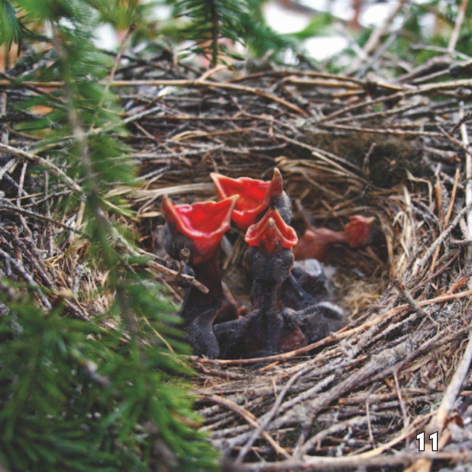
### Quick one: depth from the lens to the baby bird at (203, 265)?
Roughly 27.5 centimeters from the viewpoint.

